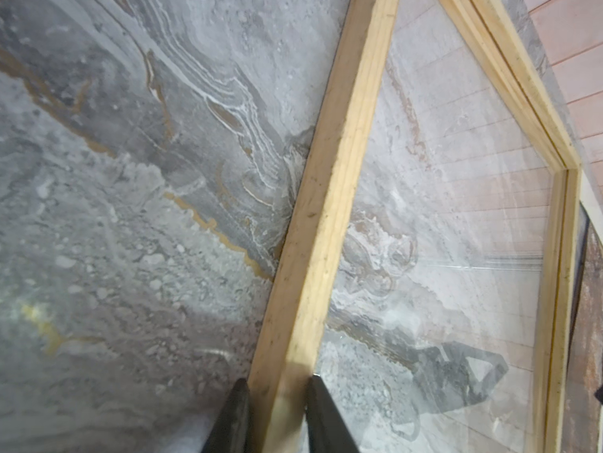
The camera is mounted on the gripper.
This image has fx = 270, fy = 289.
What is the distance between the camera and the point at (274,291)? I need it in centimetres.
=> 10.6 cm
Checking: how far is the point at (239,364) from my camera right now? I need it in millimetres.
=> 99 mm
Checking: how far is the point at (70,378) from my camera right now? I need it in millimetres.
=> 69 mm
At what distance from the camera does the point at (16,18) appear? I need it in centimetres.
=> 6.7 cm
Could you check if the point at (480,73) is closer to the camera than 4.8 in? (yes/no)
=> no
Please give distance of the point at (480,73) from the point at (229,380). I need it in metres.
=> 0.275 m
